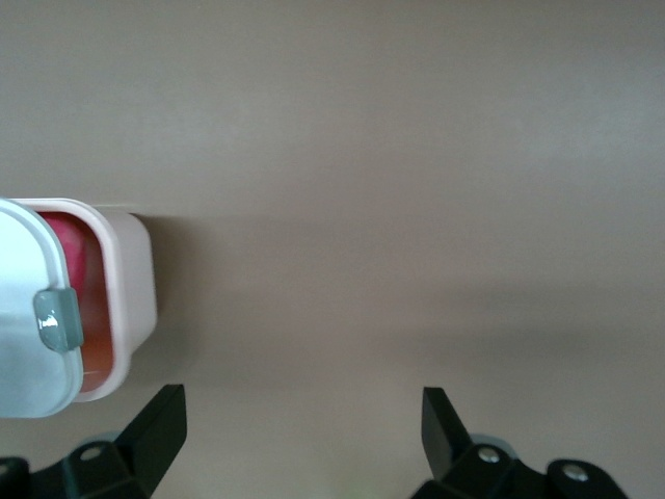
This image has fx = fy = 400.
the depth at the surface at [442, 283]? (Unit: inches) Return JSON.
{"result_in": 22.8}
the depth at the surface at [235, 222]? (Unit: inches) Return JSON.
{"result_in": 22.5}
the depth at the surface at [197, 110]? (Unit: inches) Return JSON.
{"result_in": 21.6}
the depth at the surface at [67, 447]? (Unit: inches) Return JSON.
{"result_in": 25.1}
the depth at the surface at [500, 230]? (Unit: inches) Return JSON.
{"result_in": 22.3}
